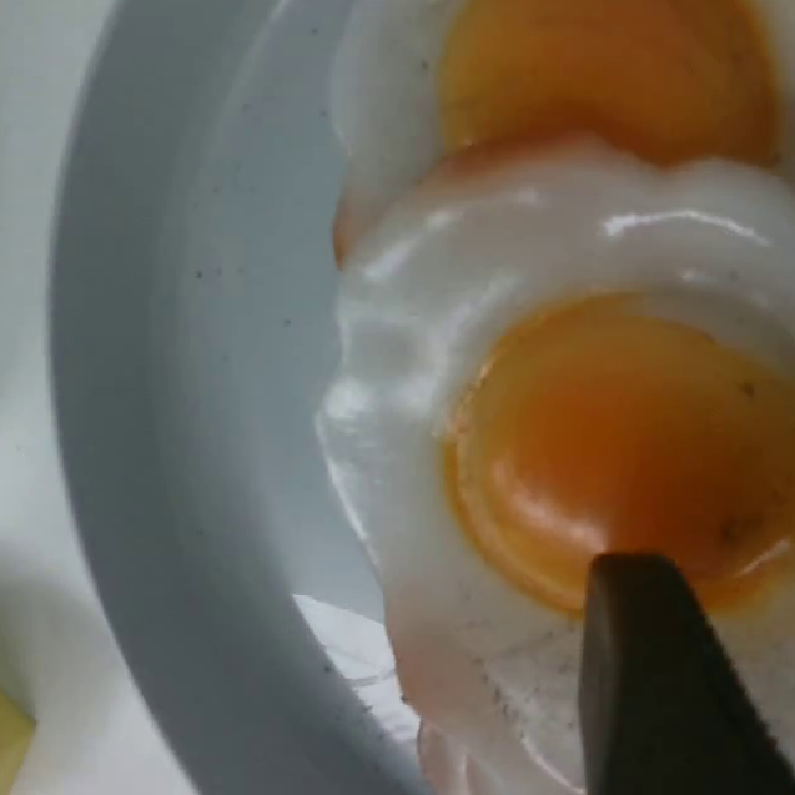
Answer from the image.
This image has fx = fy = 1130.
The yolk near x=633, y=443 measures 4 centimeters across.
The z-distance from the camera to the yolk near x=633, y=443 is 12 centimeters.
